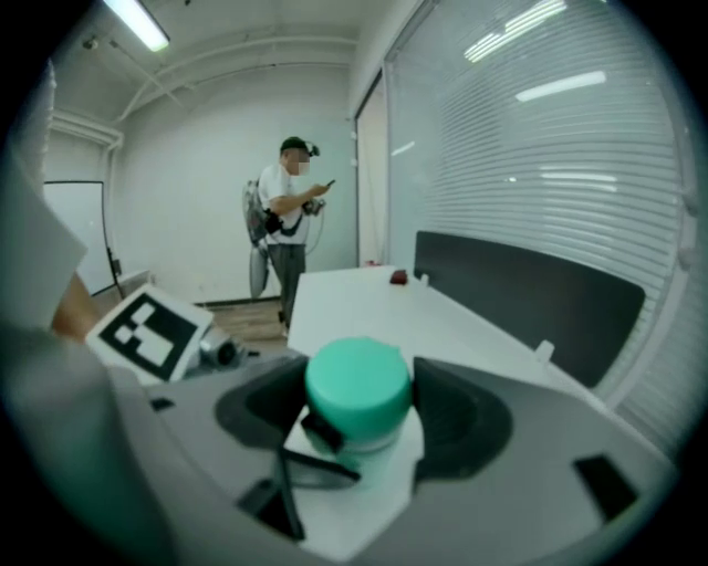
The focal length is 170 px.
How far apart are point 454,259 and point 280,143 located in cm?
239.8

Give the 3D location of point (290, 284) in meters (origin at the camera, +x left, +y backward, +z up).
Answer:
(0.467, -1.097, -0.040)

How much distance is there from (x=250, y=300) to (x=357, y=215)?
1.924 m

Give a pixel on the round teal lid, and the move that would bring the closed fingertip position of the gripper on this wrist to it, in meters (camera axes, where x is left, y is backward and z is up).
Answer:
(357, 380), offset (-0.007, 0.030, 0.001)

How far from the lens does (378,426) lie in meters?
0.065

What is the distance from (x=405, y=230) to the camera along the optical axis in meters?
0.934

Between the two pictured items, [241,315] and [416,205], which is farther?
[241,315]

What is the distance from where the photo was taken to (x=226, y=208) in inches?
69.02

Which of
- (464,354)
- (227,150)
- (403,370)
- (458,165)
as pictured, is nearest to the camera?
(403,370)

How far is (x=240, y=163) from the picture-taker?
162.4 cm

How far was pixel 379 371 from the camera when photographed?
0.264 ft

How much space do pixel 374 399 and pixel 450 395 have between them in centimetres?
3.4

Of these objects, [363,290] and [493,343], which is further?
[363,290]

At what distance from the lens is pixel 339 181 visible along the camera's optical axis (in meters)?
1.834

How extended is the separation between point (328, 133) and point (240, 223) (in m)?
1.595

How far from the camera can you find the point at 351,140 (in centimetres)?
170.5

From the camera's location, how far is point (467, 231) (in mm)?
529

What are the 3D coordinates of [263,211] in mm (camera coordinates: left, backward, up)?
(572, -891, 408)
